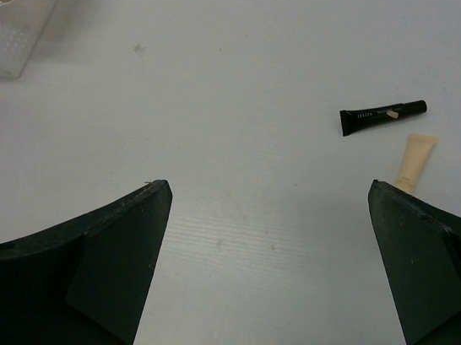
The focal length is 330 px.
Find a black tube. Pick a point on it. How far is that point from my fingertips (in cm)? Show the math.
Where the fingertips would meet: at (267, 187), depth ~ 14.9 cm
Black tube: at (385, 117), depth ~ 36.3 cm
Forward = object depth - fingertip depth = 36.3 - 14.9 = 21.4 cm
Right of the fingertips ~ 12.9 cm
Down from the fingertips ~ -4.7 cm
Distance = sqrt(forward**2 + right**2 + down**2) = sqrt(21.4**2 + 12.9**2 + (-4.7)**2) = 25.4 cm
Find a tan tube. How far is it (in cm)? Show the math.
Position in the image: (415, 158)
Edges: (403, 156), (424, 166)
Apparent span = sqrt((424 - 403)**2 + (166 - 156)**2) = 23 px
Real span ~ 2.4 cm
Distance = focal length * real span / apparent span = 330 * 2.4 / 23 = 34.4 cm
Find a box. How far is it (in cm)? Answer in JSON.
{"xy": [29, 16], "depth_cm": 39.8}
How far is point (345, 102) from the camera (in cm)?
38.8
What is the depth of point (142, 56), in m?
0.43
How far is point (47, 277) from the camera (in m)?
0.07
